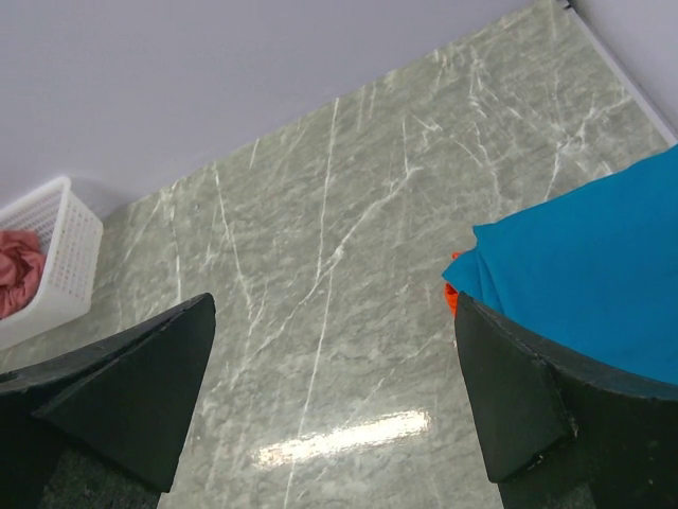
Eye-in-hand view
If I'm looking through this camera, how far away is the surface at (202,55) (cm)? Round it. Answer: 57 cm from the camera.
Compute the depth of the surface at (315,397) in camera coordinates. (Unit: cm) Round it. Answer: Maybe 46 cm.
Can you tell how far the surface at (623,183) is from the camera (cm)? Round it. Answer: Around 36 cm.
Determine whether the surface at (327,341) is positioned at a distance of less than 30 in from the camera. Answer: yes
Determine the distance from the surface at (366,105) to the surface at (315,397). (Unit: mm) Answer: About 415 mm apart.
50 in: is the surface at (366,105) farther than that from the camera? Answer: no
